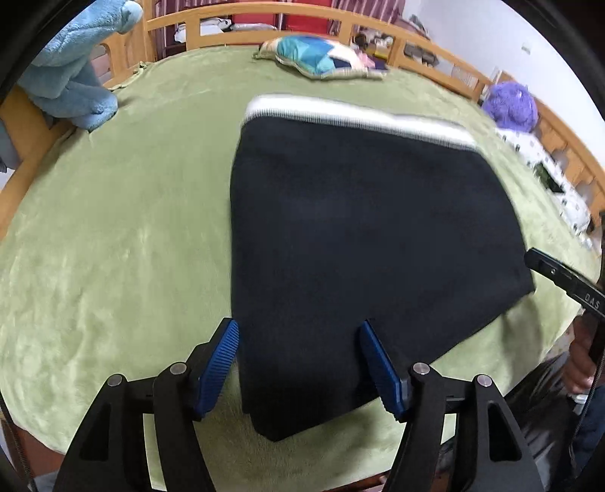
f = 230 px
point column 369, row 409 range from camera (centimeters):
13.4
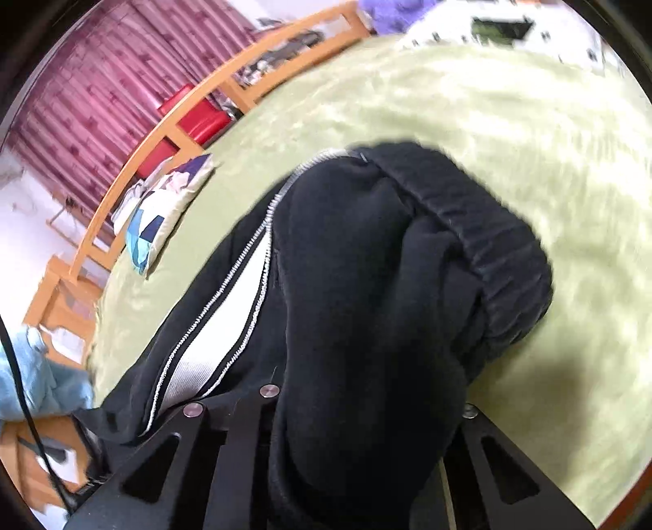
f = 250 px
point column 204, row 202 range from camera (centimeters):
50.0
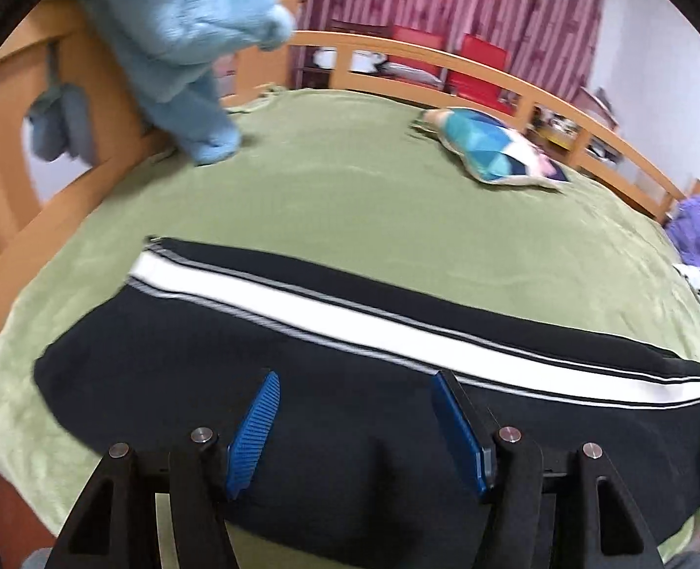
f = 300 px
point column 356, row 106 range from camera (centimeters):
82.0
